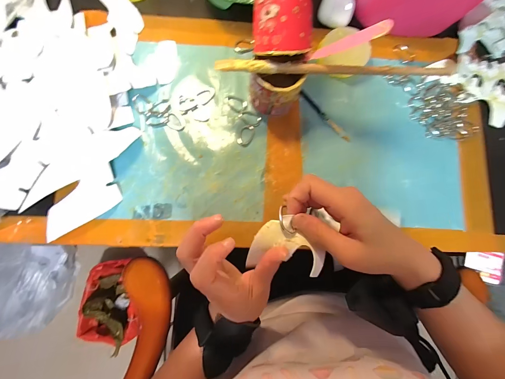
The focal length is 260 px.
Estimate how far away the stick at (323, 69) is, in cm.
29.4
